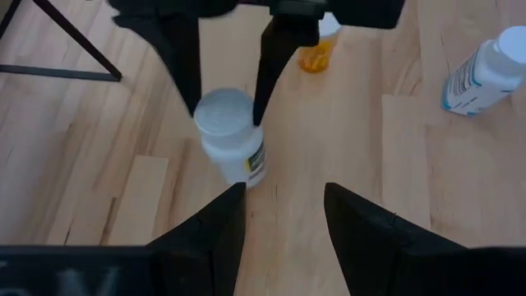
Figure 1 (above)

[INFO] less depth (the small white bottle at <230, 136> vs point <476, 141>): the small white bottle at <230, 136>
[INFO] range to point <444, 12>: 0.340 meters
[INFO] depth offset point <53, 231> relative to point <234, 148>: 0.087 meters
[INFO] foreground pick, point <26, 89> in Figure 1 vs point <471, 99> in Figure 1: point <471, 99> in Figure 1
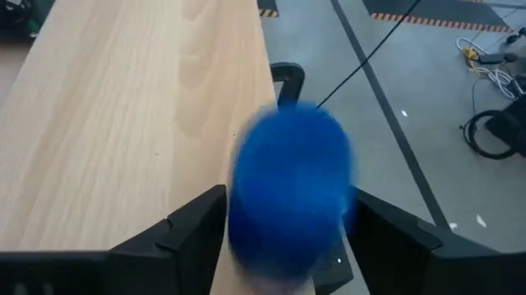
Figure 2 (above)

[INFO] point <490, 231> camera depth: 1.279 meters
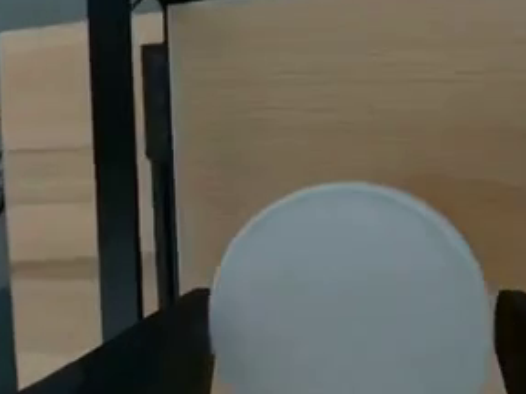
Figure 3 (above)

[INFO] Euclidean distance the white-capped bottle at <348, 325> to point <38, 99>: 0.316 meters
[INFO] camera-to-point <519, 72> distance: 0.138 meters
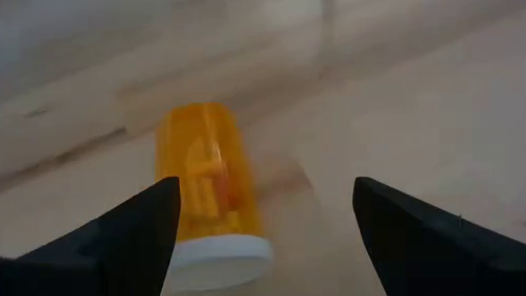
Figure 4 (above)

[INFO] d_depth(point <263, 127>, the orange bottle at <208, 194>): 0.043 meters
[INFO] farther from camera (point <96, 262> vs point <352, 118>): point <352, 118>
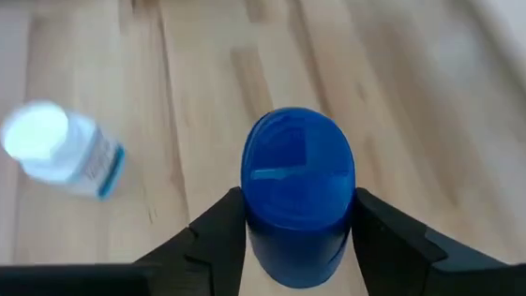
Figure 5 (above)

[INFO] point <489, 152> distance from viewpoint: 0.277 meters
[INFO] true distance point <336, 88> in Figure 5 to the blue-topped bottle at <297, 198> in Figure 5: 0.237 meters
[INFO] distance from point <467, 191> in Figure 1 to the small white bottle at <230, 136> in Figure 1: 0.253 meters
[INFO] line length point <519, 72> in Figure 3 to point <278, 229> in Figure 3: 0.080 meters
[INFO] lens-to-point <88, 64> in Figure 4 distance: 0.204 meters
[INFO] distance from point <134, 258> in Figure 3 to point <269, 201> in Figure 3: 0.041 meters
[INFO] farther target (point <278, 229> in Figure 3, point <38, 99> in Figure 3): point <38, 99> in Figure 3
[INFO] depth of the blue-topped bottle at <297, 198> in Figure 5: 0.088 meters
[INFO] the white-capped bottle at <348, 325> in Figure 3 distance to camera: 0.093 meters
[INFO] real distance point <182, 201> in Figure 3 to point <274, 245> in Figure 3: 0.078 meters
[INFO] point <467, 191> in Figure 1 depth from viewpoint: 0.271 meters
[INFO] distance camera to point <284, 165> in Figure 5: 0.092 meters
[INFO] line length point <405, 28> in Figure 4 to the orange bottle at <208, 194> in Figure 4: 0.144 meters
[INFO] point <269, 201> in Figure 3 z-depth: 0.161 meters
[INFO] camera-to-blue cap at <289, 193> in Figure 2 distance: 0.077 meters
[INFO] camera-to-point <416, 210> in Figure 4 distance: 0.083 meters
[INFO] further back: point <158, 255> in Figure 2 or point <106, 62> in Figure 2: point <106, 62> in Figure 2
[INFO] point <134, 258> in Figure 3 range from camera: 0.138 meters
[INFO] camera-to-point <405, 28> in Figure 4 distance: 0.190 meters
